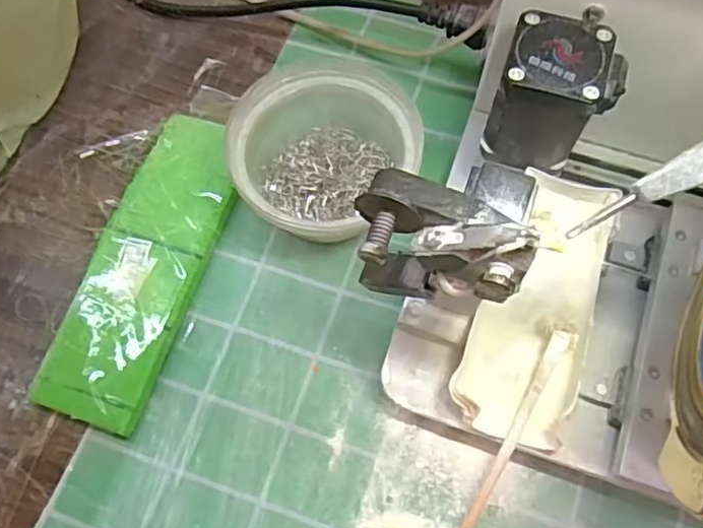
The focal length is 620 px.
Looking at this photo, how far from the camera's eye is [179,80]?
0.400 metres

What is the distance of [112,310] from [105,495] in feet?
0.302

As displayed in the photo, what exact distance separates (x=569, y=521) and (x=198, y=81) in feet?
1.086

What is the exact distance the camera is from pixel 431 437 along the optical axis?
309 mm

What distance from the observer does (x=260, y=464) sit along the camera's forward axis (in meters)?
0.306

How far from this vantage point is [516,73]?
26.0 cm

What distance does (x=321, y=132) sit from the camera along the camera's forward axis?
36.4cm

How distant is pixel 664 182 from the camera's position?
0.176 metres

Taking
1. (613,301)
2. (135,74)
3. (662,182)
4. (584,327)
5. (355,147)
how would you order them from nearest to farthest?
(662,182)
(584,327)
(613,301)
(355,147)
(135,74)

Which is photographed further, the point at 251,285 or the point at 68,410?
the point at 251,285

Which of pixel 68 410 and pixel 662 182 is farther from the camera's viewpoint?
pixel 68 410

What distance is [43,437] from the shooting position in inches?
12.34

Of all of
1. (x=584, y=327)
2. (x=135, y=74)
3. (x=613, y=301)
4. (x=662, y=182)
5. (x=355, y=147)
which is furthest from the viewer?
(x=135, y=74)

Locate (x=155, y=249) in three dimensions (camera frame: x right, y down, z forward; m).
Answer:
(-0.107, -0.008, 0.337)

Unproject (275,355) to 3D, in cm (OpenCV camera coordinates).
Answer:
(-4.0, 4.9, 32.7)

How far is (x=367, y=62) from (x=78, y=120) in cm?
18.7

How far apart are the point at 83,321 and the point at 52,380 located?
0.033m

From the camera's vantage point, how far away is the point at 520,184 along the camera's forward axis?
223 mm

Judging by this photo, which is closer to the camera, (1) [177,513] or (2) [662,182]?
(2) [662,182]

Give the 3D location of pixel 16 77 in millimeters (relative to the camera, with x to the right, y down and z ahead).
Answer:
(-196, -109, 362)

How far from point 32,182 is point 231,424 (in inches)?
7.67

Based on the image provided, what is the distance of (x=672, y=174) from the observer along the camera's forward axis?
0.175 meters

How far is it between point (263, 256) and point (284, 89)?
0.092m
